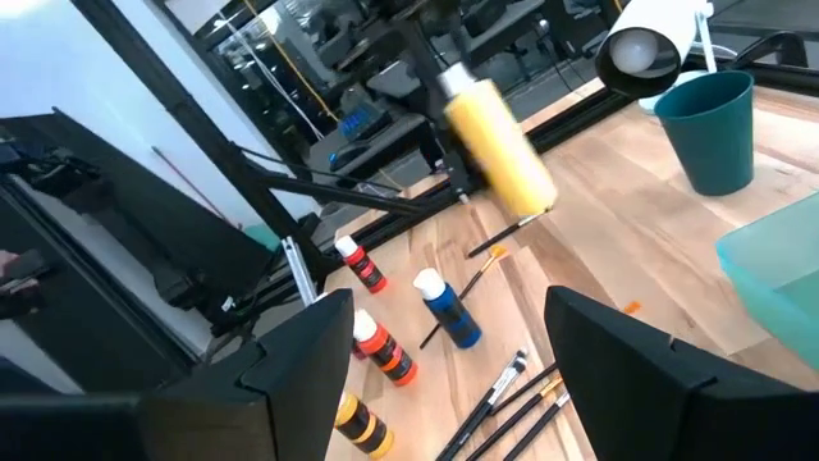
Q: Suppose the robot is aiming for the dark green cup but is positioned above the orange-red bottle at column 379, row 346 by mistake. To fix this, should it move left or right? Return JSON.
A: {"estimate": "right"}
Q: If a robot asked for the leftmost of the orange-red bottle at column 379, row 346 and the dark green cup picked the orange-red bottle at column 379, row 346, did it make a mistake? Return JSON.
A: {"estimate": "no"}
Q: Turn the image a quarter turn counterclockwise. Which of the dark green cup or the orange-red bottle at column 379, row 346 would then be further right? Return JSON.
A: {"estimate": "the orange-red bottle"}
